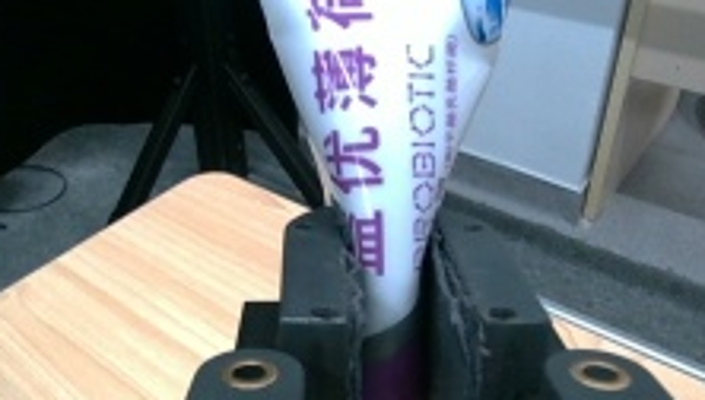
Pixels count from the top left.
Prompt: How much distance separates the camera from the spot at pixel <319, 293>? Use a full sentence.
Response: Along the camera's viewing axis, the spot at pixel <319, 293> is 81 mm out.

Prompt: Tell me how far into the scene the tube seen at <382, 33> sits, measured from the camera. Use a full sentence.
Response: From the lens, the tube seen at <382, 33> is about 84 mm away.

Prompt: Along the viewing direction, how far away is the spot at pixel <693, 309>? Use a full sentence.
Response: The z-distance from the camera to the spot at pixel <693, 309> is 1243 mm.

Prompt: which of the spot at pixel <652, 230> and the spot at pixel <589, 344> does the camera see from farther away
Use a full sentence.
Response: Seen from the camera, of the spot at pixel <652, 230> and the spot at pixel <589, 344> the further one is the spot at pixel <652, 230>.

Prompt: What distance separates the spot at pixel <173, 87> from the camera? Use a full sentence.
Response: The distance from the camera to the spot at pixel <173, 87> comes out to 1427 mm.

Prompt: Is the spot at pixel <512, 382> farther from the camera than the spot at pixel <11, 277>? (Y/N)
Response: N.

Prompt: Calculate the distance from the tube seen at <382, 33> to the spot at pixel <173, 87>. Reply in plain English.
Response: Straight-line distance, the tube seen at <382, 33> to the spot at pixel <173, 87>: 1411 mm.

